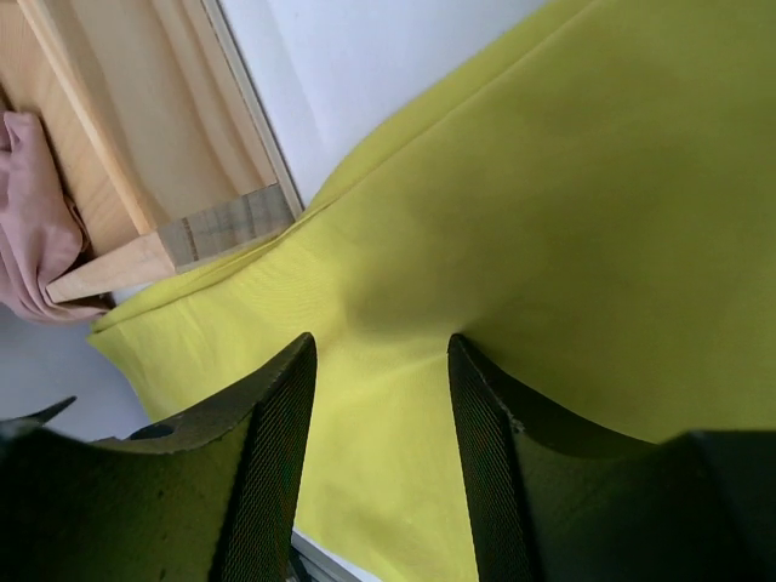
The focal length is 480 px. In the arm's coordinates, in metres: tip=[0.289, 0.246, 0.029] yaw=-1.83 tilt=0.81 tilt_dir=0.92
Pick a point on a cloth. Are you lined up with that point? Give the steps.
Cloth: pixel (566, 206)
Where the gripper would land if lowered straight down: (401, 334)
Offset right in the image ≈ 0.044 m
Offset up in the image ≈ 0.057 m
Image right, in the arm's axes = (cos(yaw), sin(yaw)) = (cos(-1.83), sin(-1.83)) = (-0.256, -0.967)
Image up, in the arm's axes = (-sin(yaw), cos(yaw)) = (0.967, -0.256)
Move = offset right × image right + offset up × image up = 0.044 × (-0.256, -0.967) + 0.057 × (0.967, -0.256) = (0.044, -0.057) m
Goal = tip + move = (0.289, 0.246) + (0.044, -0.057) = (0.333, 0.189) m
Length of the move = √(0.044² + (-0.057)²) = 0.072 m
Lined up (within 0.02 m)? 0.072 ≥ 0.02, so no
